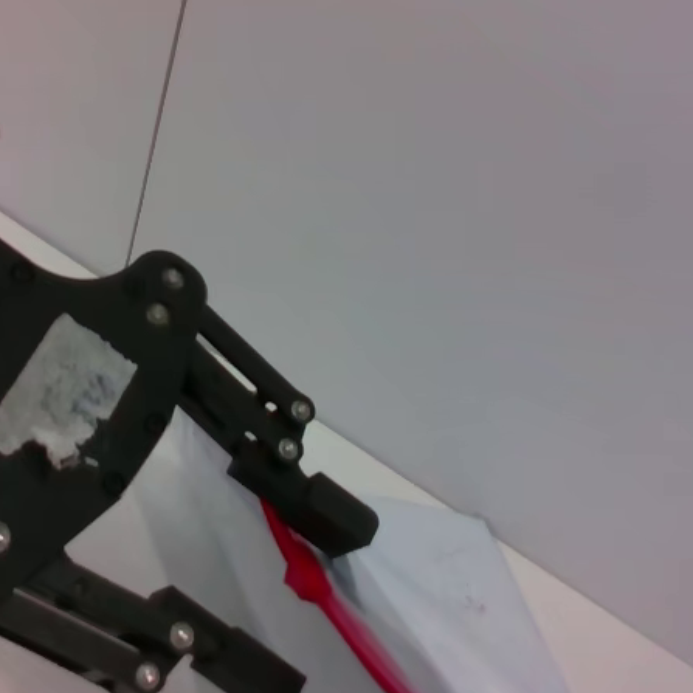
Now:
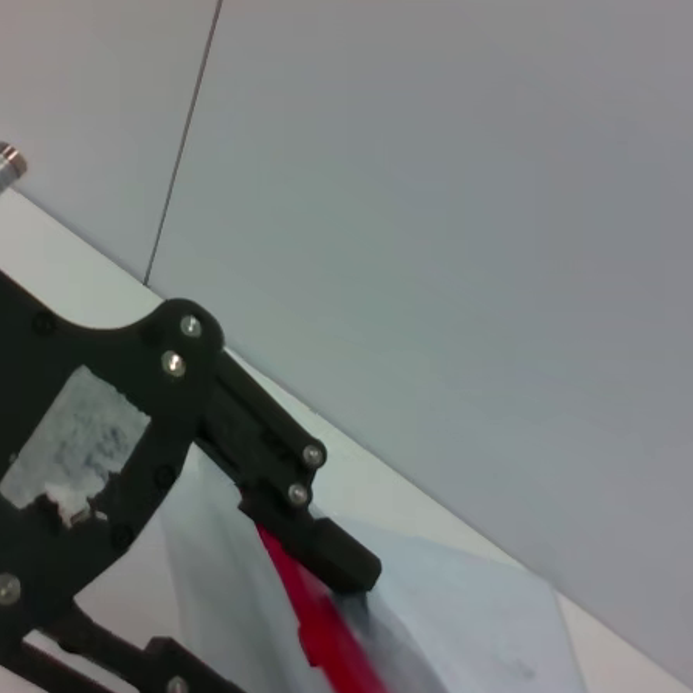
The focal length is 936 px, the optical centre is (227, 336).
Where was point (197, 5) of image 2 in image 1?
out of view
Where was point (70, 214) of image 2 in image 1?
[44, 219]
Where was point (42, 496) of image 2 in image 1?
[29, 442]
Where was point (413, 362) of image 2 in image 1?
[397, 341]
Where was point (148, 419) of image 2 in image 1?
[134, 367]
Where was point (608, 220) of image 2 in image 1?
[585, 184]
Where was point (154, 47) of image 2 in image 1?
[121, 43]
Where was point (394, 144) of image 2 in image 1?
[367, 124]
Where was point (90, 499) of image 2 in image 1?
[79, 445]
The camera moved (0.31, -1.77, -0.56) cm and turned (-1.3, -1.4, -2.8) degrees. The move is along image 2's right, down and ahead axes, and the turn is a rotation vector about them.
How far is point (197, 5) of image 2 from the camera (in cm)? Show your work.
Same point in image 1: out of view, so can't triangulate
Estimated depth: about 56.2 cm
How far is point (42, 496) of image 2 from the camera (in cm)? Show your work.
Same point in image 1: (29, 442)
Lens distortion: small
Corrected for the turn = (29, 442) rotated by (1.3, 1.4, 2.8) degrees = (49, 411)
Disparity in y = 411 - 496 = -85 px
Pixels from centre = 411 - 336 = 75 px
Depth = (focal length * move down - pixels from centre * move ahead) / disparity = (936 * (-1.77) - 75 * (-0.56)) / (-85) = (-1656.72 - (-42)) / (-85) = -1614.72 / (-85) = 19.0 cm
